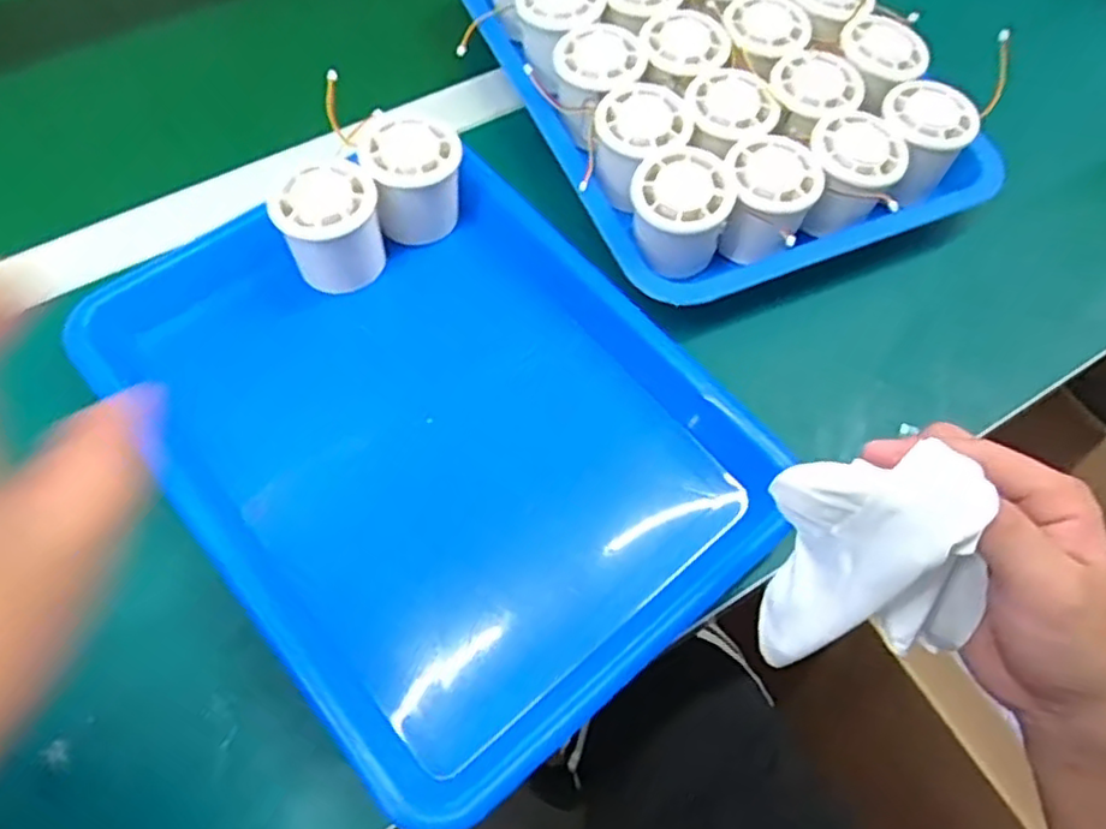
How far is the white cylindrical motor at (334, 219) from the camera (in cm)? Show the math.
Endpoints: (304, 168), (369, 285)
Real size ≈ 7.7 cm
Size in pixels = √((369 − 304)² + (285 − 168)²) = 134 px
Focal length ≈ 790 px
Distance = focal length × real size ÷ size in pixels = 790 × 7.7 ÷ 134 = 45.4 cm
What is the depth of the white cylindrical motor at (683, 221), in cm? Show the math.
Endpoints: (684, 146), (683, 280)
Real size ≈ 7.9 cm
Size in pixels = √((684 − 683)² + (280 − 146)²) = 134 px
Distance = focal length × real size ÷ size in pixels = 790 × 7.9 ÷ 134 = 46.6 cm
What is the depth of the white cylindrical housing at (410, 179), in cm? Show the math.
Endpoints: (408, 115), (408, 246)
Real size ≈ 7.8 cm
Size in pixels = 246 − 115 = 131 px
Distance = focal length × real size ÷ size in pixels = 790 × 7.8 ÷ 131 = 47.0 cm
